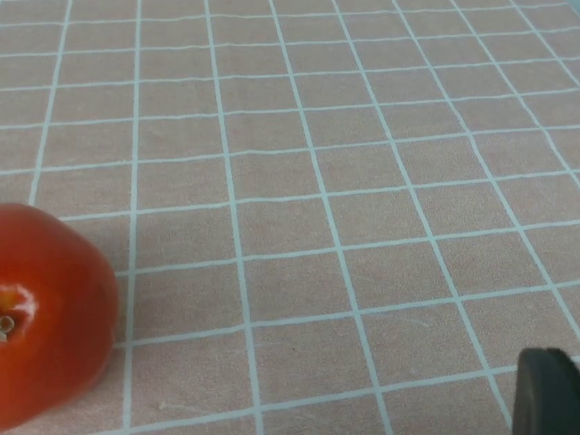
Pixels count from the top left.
How far from the camera would you say the red fruit at (3,315) is?
A: 190 millimetres B: 902 millimetres C: 87 millimetres D: 414 millimetres
Answer: A
Can you tell me which is farther away, point (357,63) or point (232,288)?
A: point (232,288) B: point (357,63)
Answer: B
From this vantage point, how far off is point (465,100)?
A: 787 millimetres B: 377 millimetres C: 181 millimetres
Answer: B
Looking at this photo, would you say point (400,426) is nearer to the camera than point (130,239)?
A: Yes B: No
Answer: A
Work out how far point (287,61) is from the camera's viewpoint.
A: 408 millimetres B: 220 millimetres
Answer: A
Find the real distance, not the image one, between point (287,61) and point (232,288).
A: 334 millimetres B: 186 millimetres C: 58 millimetres D: 104 millimetres
Answer: B
